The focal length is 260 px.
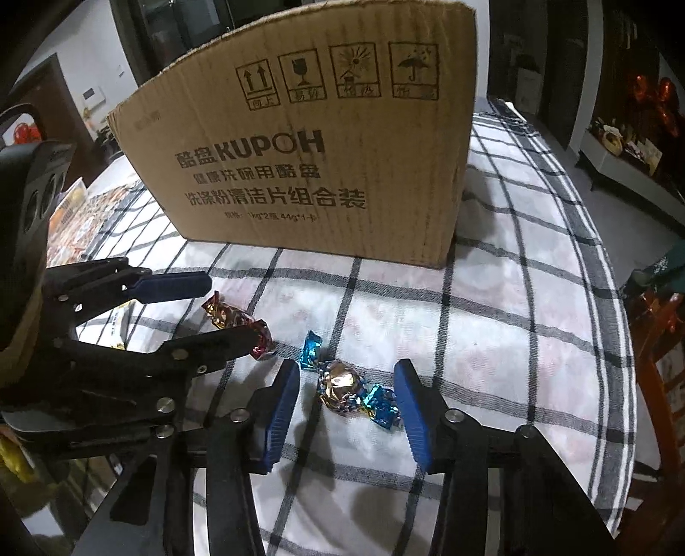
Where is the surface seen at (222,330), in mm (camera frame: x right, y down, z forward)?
(-61, 18, 118)

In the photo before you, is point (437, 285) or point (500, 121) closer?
point (437, 285)

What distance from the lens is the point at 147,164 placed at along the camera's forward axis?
5.24 inches

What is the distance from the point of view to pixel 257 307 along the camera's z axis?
6.65 inches

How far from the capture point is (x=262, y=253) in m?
0.194

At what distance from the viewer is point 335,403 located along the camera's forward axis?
0.119 metres

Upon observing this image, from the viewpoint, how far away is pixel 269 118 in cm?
9.6

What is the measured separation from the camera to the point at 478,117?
0.302 metres

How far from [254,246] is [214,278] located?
0.040 m

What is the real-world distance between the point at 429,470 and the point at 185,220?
23.5 cm

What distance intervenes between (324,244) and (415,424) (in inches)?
5.02

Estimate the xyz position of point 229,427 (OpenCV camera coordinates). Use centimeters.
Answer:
(-3.5, 3.9, 6.6)

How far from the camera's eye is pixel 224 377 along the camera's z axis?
0.145 m

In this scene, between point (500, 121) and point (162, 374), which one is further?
point (500, 121)

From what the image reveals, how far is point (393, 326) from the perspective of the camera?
14.9 centimetres

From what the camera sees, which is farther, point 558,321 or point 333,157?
point 558,321

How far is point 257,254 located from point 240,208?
4.4 centimetres

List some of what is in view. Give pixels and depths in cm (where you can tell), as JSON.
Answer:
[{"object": "checked tablecloth", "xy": [514, 321], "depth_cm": 13.7}, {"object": "blue-wrapped candy", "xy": [347, 385], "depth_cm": 11.9}, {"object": "patterned mat", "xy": [81, 214]}]
